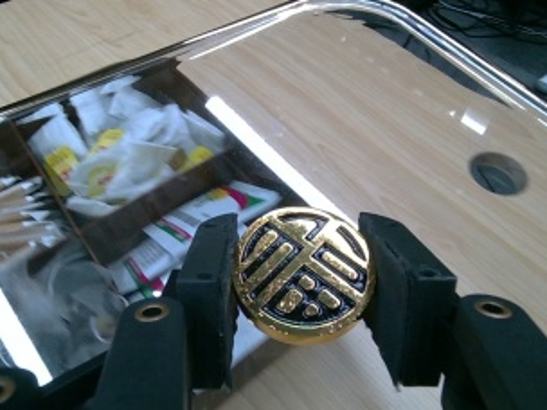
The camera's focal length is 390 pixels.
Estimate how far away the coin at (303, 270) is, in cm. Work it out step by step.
Real span ≈ 3.2 cm
Opposite edges: (303, 207), (303, 344)
Span in pixels = 344 - 207 = 137 px
Depth = focal length × real span / span in pixels = 390 × 3.2 / 137 = 9.1 cm
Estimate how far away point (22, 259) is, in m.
0.226
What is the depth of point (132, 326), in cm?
6.3
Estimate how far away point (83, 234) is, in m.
0.240
